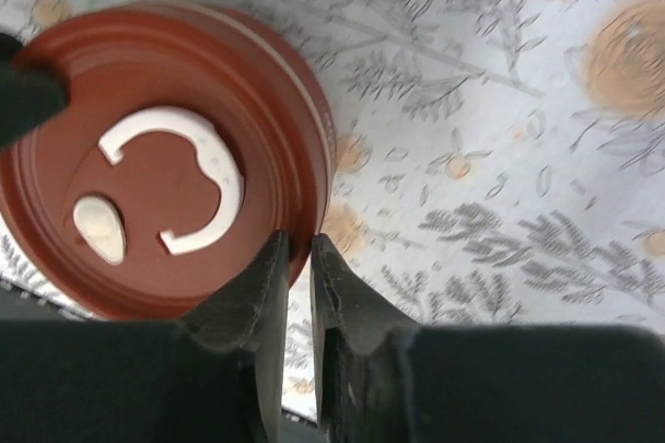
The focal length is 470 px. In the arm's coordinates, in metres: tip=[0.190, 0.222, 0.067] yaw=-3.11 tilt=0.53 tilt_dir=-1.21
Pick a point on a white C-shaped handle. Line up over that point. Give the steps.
White C-shaped handle: pixel (173, 120)
Spot straight below the gripper: (328, 175)
Gap right in the picture ≈ -0.038 m
Gap up in the picture ≈ 0.038 m
Picture right, in the arm's axes = (cos(yaw), sin(yaw)) = (cos(-3.11), sin(-3.11)) = (-1.000, -0.032)
Picture up, in the arm's axes = (-sin(yaw), cos(yaw)) = (0.032, -1.000)
Move = gap right × picture right + gap up × picture up = -0.038 × (-1.000, -0.032) + 0.038 × (0.032, -1.000) = (0.039, -0.037) m
New position = tip + move = (0.190, 0.222) + (0.039, -0.037) = (0.229, 0.185) m
Distance to move = √(0.039² + (-0.037)²) = 0.054 m
Lined up before the move (within 0.02 m)? 0.054 ≥ 0.02, so no
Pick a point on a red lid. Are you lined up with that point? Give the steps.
Red lid: pixel (176, 55)
Spot straight below the gripper: (328, 175)
Gap right in the picture ≈ -0.035 m
Gap up in the picture ≈ 0.057 m
Picture right, in the arm's axes = (cos(yaw), sin(yaw)) = (cos(-3.11), sin(-3.11)) = (-1.000, -0.032)
Picture up, in the arm's axes = (-sin(yaw), cos(yaw)) = (0.032, -1.000)
Move = gap right × picture right + gap up × picture up = -0.035 × (-1.000, -0.032) + 0.057 × (0.032, -1.000) = (0.037, -0.056) m
New position = tip + move = (0.190, 0.222) + (0.037, -0.056) = (0.227, 0.166) m
Distance to move = √(0.037² + (-0.056)²) = 0.067 m
Lined up (within 0.02 m)? 0.067 ≥ 0.02, so no
